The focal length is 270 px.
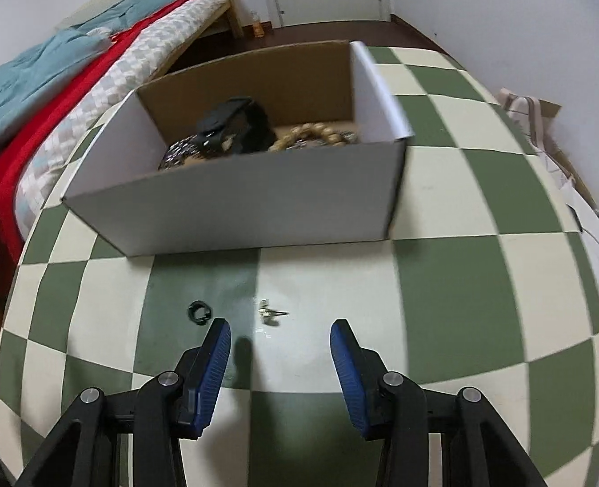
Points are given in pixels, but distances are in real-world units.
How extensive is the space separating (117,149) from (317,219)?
148mm

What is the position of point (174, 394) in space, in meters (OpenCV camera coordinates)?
(-0.034, 0.042, 0.063)

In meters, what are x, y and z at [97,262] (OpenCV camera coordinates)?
(-0.157, 0.013, 0.171)

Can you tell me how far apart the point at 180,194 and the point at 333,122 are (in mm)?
144

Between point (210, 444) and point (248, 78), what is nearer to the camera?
point (210, 444)

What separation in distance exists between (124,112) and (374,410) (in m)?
0.230

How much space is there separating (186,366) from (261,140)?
153mm

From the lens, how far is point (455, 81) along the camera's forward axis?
0.235 meters

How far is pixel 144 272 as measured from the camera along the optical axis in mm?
160

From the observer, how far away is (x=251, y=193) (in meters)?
0.116

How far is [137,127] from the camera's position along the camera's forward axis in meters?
0.175

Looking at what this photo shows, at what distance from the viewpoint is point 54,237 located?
0.652ft

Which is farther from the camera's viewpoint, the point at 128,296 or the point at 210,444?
the point at 128,296

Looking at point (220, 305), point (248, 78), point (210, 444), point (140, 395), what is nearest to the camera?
point (140, 395)

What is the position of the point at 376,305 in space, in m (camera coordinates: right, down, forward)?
(0.039, 0.031, 0.132)

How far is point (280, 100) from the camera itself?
192mm

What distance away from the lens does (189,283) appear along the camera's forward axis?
0.152 metres

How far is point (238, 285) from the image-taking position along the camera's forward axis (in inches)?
5.80

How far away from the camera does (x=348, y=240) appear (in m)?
0.150

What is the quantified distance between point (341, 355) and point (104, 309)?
0.526 feet

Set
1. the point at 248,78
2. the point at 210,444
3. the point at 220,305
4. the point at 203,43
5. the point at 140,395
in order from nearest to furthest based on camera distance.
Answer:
1. the point at 140,395
2. the point at 210,444
3. the point at 220,305
4. the point at 248,78
5. the point at 203,43

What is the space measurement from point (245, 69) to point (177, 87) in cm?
5.6

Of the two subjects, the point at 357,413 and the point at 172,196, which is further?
the point at 172,196
